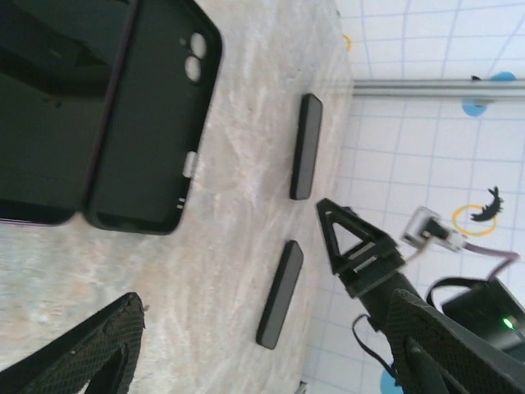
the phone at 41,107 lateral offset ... 9 centimeters to the left
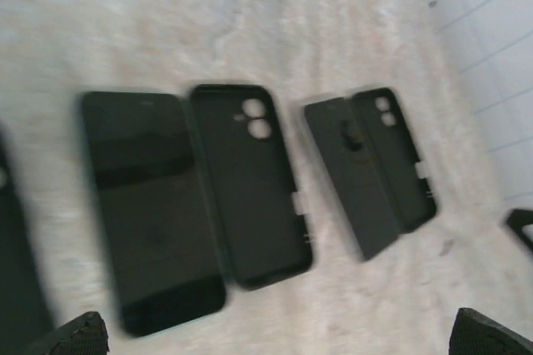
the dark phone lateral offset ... 8 centimeters to the left
